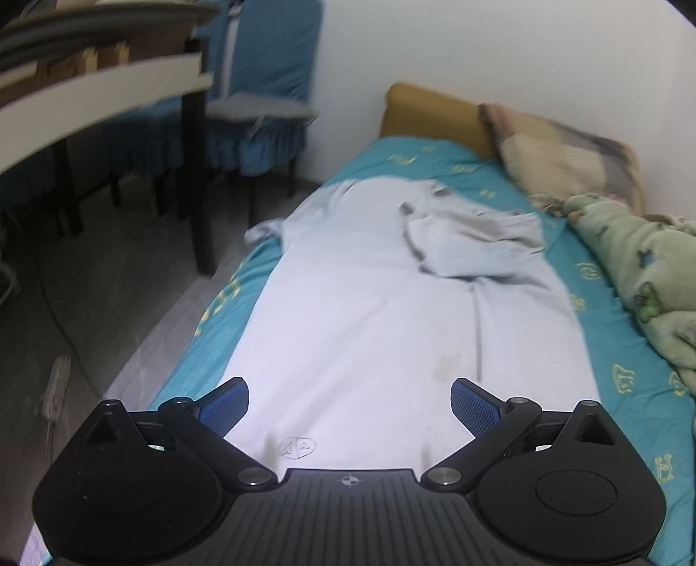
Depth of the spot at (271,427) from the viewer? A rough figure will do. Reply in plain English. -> The estimated depth of the spot at (271,427) from the camera is 23 cm.
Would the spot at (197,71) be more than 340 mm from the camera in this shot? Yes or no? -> Yes.
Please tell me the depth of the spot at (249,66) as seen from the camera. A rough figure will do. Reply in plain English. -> The distance from the camera to the spot at (249,66) is 100 cm.
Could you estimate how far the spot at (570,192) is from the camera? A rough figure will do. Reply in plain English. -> The spot at (570,192) is at a depth of 76 cm.
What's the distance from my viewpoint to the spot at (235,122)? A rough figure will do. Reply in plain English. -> Measured from the camera, the spot at (235,122) is 79 cm away.
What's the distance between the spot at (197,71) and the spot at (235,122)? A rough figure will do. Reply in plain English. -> Taking depth into account, the spot at (197,71) and the spot at (235,122) are 30 cm apart.
